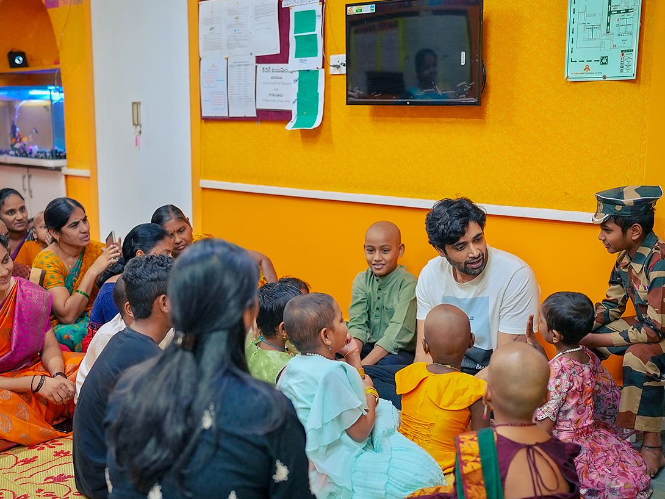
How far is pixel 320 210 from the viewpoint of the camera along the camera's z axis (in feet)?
14.4

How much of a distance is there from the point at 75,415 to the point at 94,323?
95 centimetres

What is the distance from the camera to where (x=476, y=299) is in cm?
313

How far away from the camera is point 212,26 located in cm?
479

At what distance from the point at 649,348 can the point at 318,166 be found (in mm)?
2287

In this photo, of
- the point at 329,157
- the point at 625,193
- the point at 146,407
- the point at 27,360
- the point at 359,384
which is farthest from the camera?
the point at 329,157

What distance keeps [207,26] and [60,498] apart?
336cm

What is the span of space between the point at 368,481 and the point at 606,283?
5.44ft

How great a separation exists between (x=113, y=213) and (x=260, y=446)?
194 inches

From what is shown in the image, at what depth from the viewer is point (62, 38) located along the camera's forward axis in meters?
6.25

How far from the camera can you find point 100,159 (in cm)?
593

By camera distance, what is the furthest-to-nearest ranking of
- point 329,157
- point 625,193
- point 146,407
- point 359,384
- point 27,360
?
1. point 329,157
2. point 27,360
3. point 625,193
4. point 359,384
5. point 146,407

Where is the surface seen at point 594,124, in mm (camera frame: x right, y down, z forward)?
(1239, -590, 3215)

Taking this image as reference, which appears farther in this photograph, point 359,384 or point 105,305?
point 105,305

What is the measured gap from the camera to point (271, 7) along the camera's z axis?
4.42 meters

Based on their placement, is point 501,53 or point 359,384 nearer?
point 359,384

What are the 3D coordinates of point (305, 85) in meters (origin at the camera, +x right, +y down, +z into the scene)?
(-0.17, -1.04, 4.31)

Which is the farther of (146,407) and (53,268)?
(53,268)

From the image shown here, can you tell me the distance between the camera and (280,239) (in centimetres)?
467

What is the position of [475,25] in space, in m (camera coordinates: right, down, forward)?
(0.72, -1.12, 3.40)

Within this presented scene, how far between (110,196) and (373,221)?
2.80 metres

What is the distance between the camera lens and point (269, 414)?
4.24ft

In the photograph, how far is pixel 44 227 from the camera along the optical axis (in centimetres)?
448
